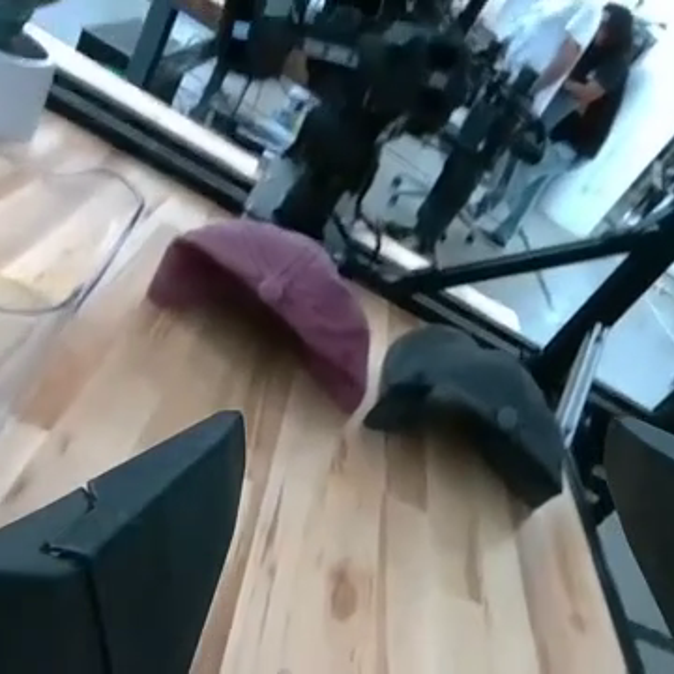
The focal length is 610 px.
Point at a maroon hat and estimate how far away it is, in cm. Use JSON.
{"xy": [242, 261], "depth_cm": 43.9}
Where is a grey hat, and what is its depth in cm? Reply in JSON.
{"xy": [454, 380], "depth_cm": 48.5}
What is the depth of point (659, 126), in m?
4.487
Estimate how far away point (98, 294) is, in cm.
45.9
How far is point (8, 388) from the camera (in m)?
0.354
